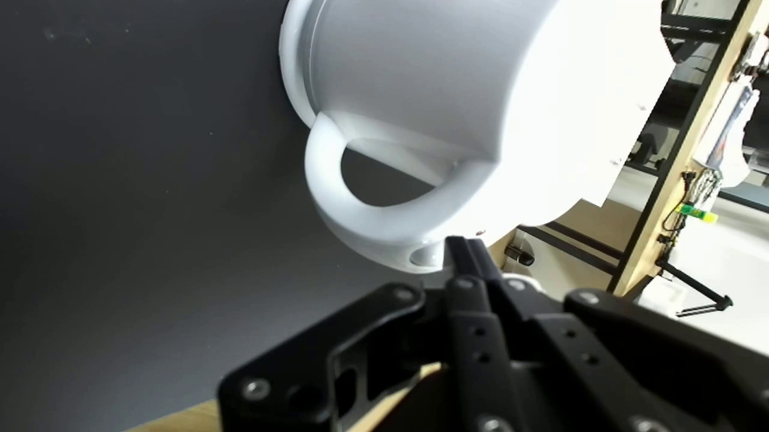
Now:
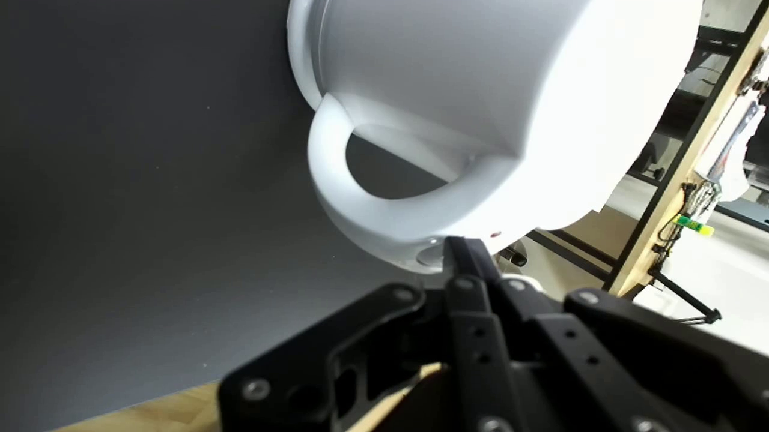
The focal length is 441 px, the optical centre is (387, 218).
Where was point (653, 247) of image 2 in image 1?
[659, 237]
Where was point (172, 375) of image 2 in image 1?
[190, 388]
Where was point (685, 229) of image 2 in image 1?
[689, 218]
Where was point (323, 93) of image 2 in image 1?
[316, 112]
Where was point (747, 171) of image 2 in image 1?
[747, 156]
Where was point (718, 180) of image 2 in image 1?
[718, 166]
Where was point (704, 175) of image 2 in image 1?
[703, 163]
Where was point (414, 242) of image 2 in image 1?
[406, 244]
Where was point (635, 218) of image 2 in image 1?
[638, 210]
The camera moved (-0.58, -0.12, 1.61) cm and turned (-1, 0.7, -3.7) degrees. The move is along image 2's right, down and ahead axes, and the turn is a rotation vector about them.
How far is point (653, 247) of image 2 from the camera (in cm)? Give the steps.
Match in image 1: (659, 237)
Lens distortion: small
With the camera's turn undone = (659, 237) rotated by (1, -0.7, 3.7) degrees = (650, 246)
Shift in x = 650 - 653 = -3 px, too small to triangulate
Estimated depth ≈ 153.5 cm
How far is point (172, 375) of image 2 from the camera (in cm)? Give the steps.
Match in image 1: (190, 388)
Lens distortion: small
With the camera's turn undone = (190, 388) rotated by (1, -0.7, 3.7) degrees = (174, 367)
Shift in y = 367 - 375 = -8 px, too small to triangulate
Estimated depth ≈ 33.9 cm
